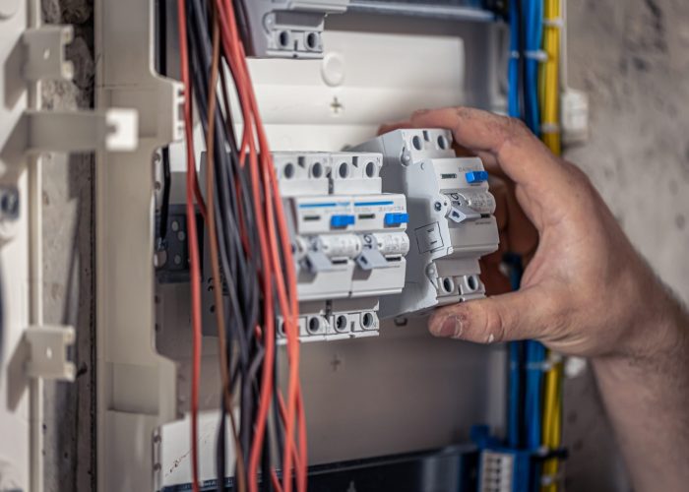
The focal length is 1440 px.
The real-world width of the white plastic clip at pixel <47, 53> is close to 2.5 centimeters.
The white plastic clip at pixel <47, 53> sits 66.9 centimeters from the camera.
